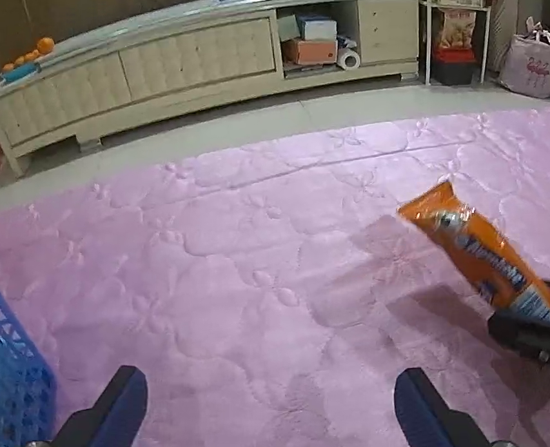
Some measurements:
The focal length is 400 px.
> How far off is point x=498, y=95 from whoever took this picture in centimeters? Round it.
143 cm
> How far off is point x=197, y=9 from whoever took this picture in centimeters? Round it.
124 cm
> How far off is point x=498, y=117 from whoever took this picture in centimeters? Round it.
36 cm
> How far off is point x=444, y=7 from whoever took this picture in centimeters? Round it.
131 cm
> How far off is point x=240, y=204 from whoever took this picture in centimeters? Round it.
28 cm
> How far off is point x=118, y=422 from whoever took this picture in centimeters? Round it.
9 cm
